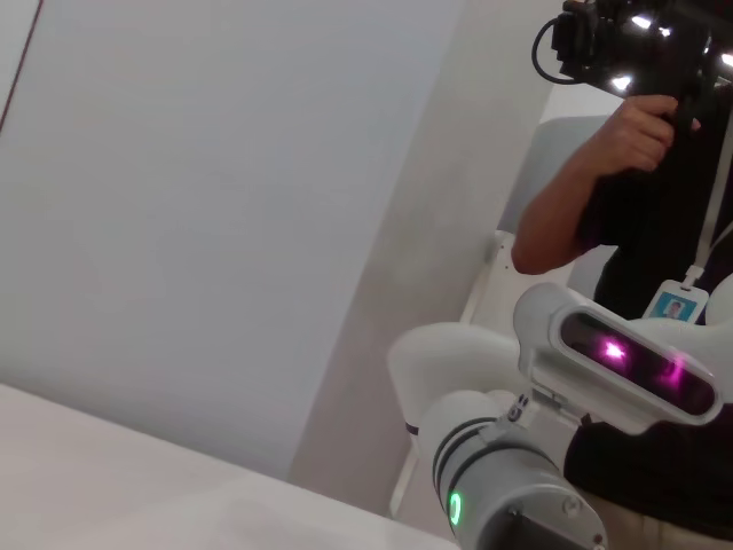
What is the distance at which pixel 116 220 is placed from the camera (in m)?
0.70

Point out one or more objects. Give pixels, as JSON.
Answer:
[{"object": "badge", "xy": [674, 304]}]

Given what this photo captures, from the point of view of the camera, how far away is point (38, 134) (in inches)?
26.82

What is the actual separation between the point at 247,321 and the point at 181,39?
0.927 ft

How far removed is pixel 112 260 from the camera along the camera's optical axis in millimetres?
704

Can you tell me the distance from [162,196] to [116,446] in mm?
243

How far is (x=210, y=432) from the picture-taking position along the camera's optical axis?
0.73 m

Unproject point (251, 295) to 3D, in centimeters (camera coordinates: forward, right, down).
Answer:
(71.0, -10.9, 1.7)

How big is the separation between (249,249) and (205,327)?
0.09 m

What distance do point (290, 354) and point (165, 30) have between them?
0.34 metres

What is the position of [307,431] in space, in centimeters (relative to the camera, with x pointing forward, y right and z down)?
(73.4, -5.4, 16.1)

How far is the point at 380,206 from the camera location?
0.70m

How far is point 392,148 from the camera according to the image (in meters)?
0.70

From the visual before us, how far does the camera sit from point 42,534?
0.47 metres

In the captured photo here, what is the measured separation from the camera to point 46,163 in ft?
2.25
